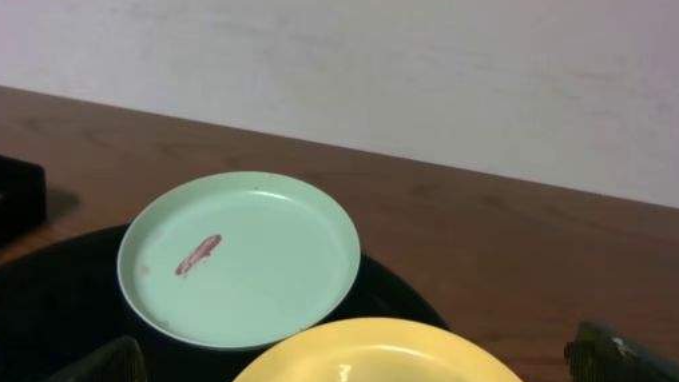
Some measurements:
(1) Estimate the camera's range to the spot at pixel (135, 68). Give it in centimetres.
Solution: ~62.6 centimetres.
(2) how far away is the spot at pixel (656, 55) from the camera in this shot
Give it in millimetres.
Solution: ~511 millimetres.
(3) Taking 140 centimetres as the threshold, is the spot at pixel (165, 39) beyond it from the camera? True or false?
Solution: False.
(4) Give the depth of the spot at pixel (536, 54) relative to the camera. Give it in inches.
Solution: ~20.9 inches.
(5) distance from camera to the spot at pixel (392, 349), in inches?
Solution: ~10.8 inches.
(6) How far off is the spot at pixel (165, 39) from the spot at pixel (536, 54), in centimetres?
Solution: ~48.5 centimetres.
